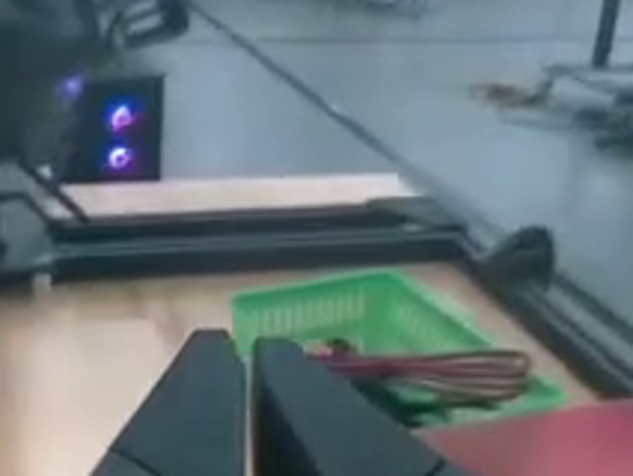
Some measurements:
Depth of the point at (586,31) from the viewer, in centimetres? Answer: 465.6
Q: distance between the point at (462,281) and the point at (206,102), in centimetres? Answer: 316.3
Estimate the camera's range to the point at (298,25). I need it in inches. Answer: 189.6
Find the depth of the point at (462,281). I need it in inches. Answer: 28.2
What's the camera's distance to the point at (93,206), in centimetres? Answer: 77.3
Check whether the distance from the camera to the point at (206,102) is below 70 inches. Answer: no
